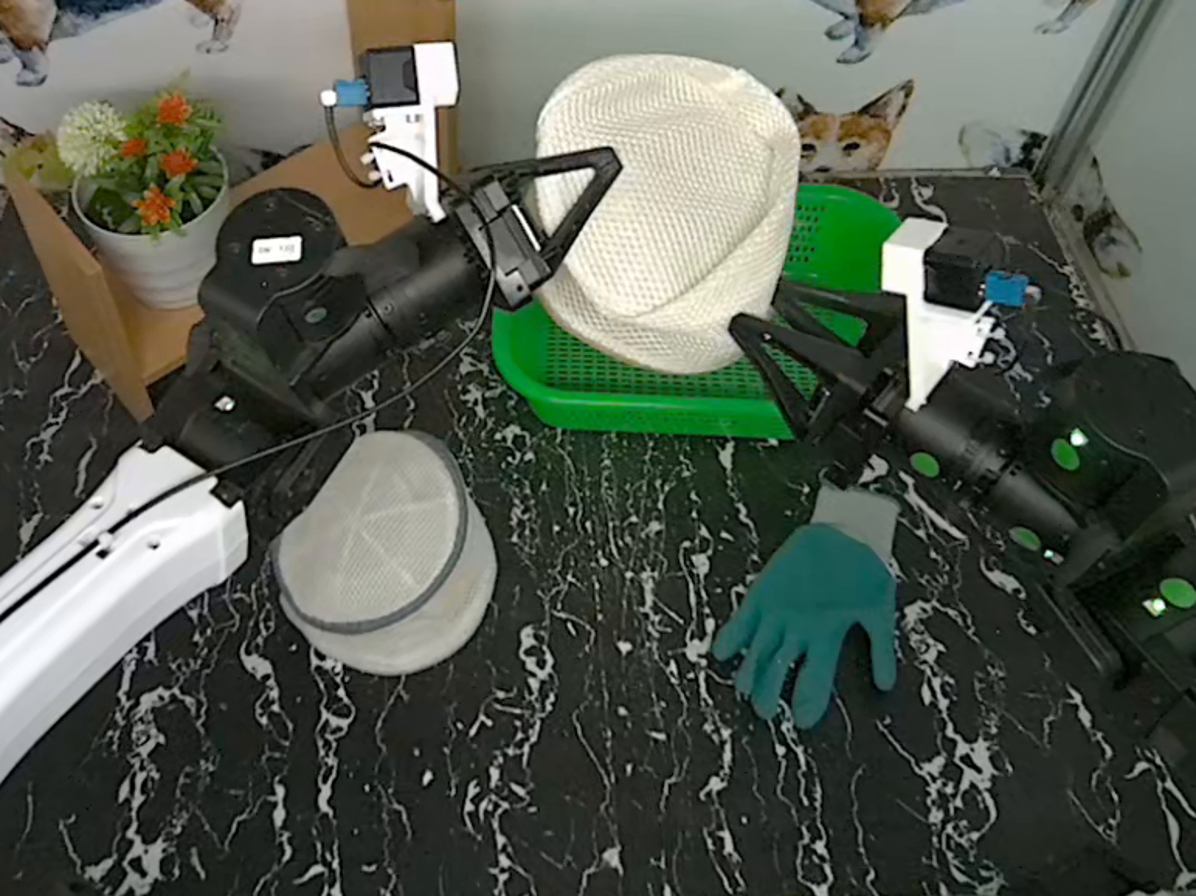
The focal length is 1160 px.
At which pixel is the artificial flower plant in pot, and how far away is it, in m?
(151, 165), 0.944 m
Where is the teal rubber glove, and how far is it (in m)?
(832, 578), 0.950 m
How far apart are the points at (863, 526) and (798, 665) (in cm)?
14.0
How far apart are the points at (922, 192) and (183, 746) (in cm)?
90.7
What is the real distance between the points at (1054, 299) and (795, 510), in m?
0.384
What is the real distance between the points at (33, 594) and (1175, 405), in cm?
50.2
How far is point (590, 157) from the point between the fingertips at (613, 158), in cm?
1.6
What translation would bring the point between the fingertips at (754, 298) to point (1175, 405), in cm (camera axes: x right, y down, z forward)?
15.1, 4.6, -14.5
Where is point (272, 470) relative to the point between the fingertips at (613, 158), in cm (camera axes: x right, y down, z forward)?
-17.0, 15.5, -8.7
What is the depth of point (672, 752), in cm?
86.0
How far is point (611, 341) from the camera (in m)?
0.716
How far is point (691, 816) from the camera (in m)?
0.834
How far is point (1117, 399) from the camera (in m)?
0.517
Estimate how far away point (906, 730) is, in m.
0.873
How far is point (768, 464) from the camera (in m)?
1.020
